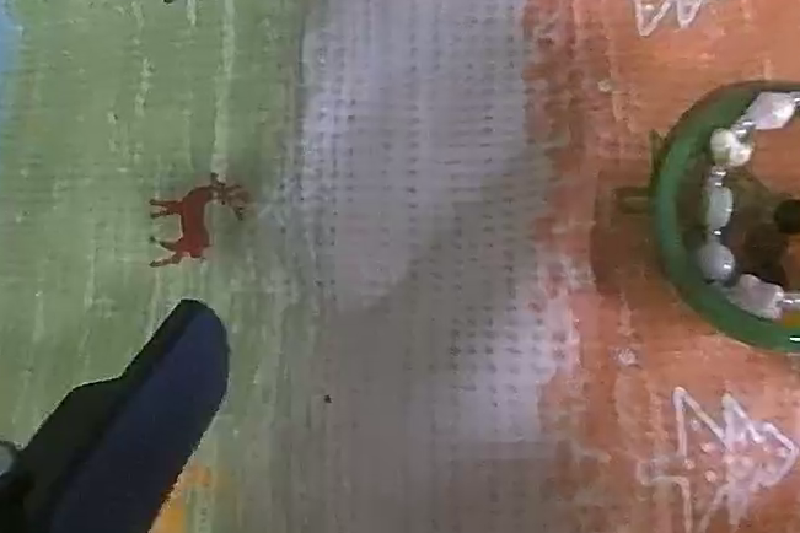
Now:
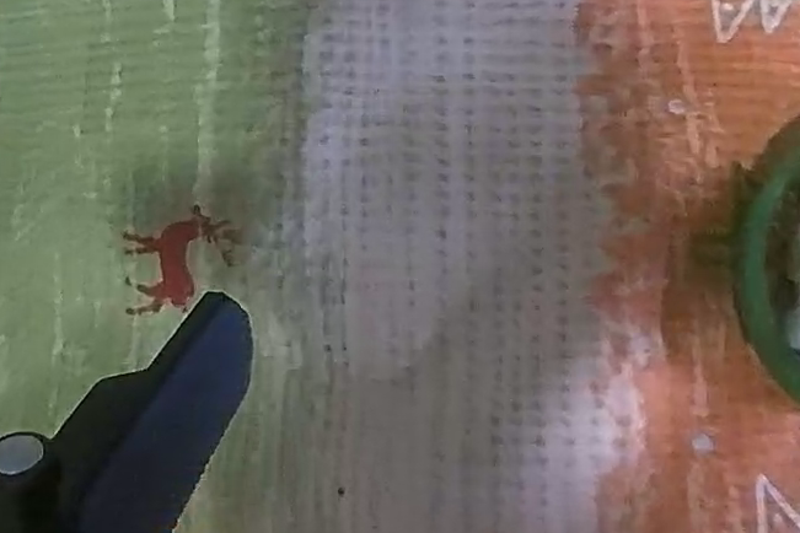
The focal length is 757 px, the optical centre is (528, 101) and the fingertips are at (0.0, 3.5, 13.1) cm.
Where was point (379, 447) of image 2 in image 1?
[359, 362]
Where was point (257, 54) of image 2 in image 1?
[265, 51]
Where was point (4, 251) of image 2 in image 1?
[44, 221]
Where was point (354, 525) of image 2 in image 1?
[337, 427]
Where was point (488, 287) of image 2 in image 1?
[449, 231]
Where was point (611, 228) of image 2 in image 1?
[549, 182]
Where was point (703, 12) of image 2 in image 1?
[628, 12]
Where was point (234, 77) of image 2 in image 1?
[246, 70]
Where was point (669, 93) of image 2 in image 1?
[598, 76]
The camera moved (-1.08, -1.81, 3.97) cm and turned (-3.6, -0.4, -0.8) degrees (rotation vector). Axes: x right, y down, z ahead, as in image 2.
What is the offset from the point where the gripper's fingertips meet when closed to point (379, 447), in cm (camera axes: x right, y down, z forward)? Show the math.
Same point in image 1: (359, 362)
Lens distortion: too large to triangulate
Estimated depth ≈ 14.4 cm
Right of the camera ≈ -3.1 cm
Down from the camera ≈ 7.2 cm
From the fingertips = (right, down, depth) − fingertips = (-3.1, 7.2, 14.4) − (0.0, 3.5, 13.1) = (-3.1, 3.7, 1.3) cm
Between the fingers? no
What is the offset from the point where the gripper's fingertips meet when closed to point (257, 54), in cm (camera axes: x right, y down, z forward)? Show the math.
Same point in image 1: (265, 51)
Lens distortion: small
With the camera's turn undone = (265, 51) rotated by (3.6, 0.4, 0.8) degrees = (270, -1)
Disparity in y = -1 − 54 = -55 px
Pixels from centre = -1 − 101 = -102 px
Depth = (focal length × move down − pixels from centre × move ahead) / disparity = (757 × (-1.81) − (-102) × 3.97) / (-55) = (-1370.17 − (-404.94)) / (-55) = -965.23 / (-55) = 17.5 cm
Right of the camera ≈ -6.6 cm
Down from the camera ≈ -1.1 cm
From the fingertips = (right, down, depth) − fingertips = (-6.6, -1.1, 17.5) − (0.0, 3.5, 13.1) = (-6.6, -4.6, 4.4) cm
Between the fingers? no
